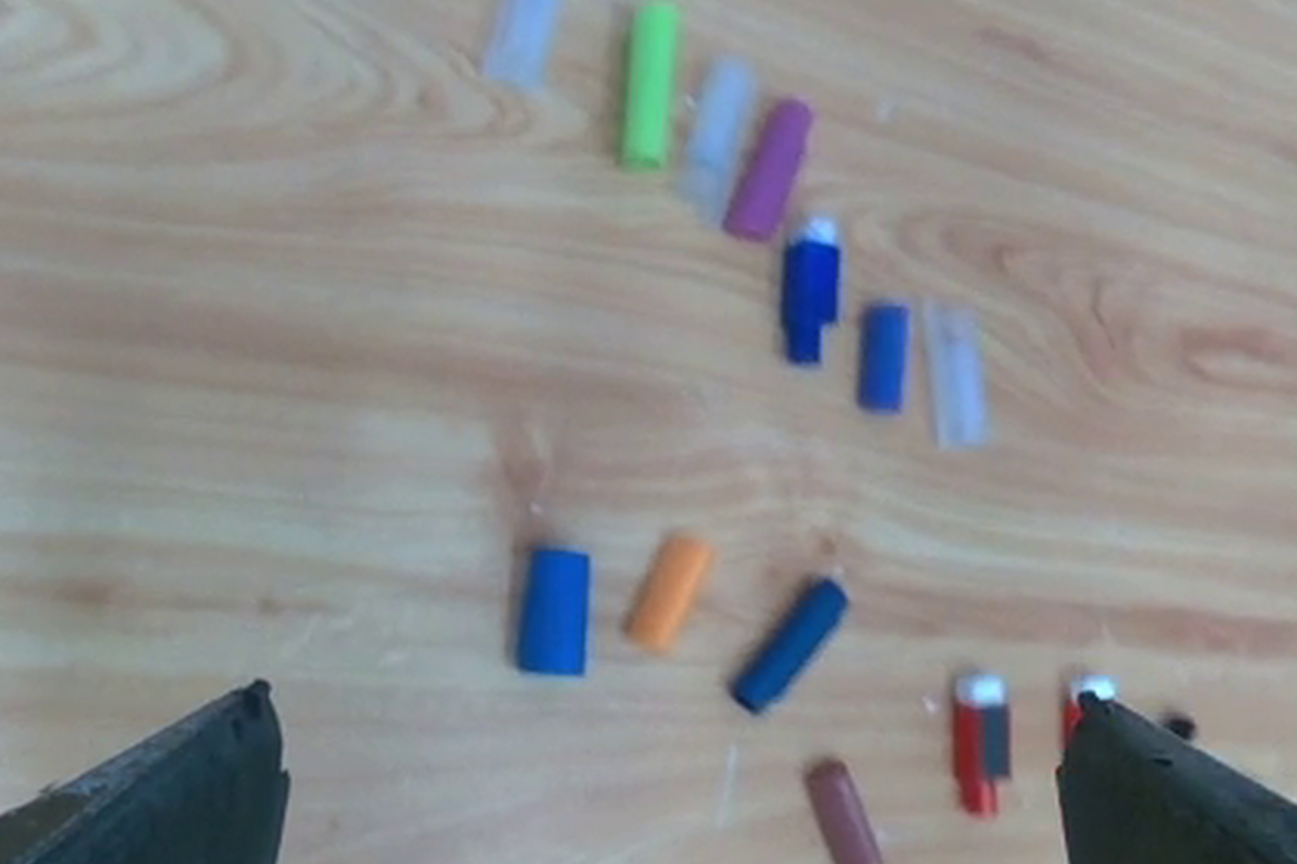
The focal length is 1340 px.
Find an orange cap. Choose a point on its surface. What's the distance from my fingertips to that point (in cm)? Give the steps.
Where the fingertips would meet: at (674, 721), depth ≈ 14.9 cm
Orange cap: at (685, 558), depth ≈ 34.9 cm
Forward = object depth − fingertip depth = 34.9 − 14.9 = 20.0 cm
Right of the fingertips ≈ 0.1 cm
Down from the fingertips ≈ -1.9 cm
Distance = √(forward² + right² + down²) = √(20.0² + 0.1² + (-1.9)²) = 20.1 cm
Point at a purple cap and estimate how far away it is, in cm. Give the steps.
Pixel: (756, 212)
Edges: (748, 237), (795, 99)
Size in pixels = √((795 − 748)² + (237 − 99)²) = 146 px
True size ≈ 4.2 cm
Depth = focal length × true size / size in pixels = 1340 × 4.2 / 146 = 38.5 cm
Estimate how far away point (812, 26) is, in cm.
38.0
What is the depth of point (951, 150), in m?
0.40
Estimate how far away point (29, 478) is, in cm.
28.6
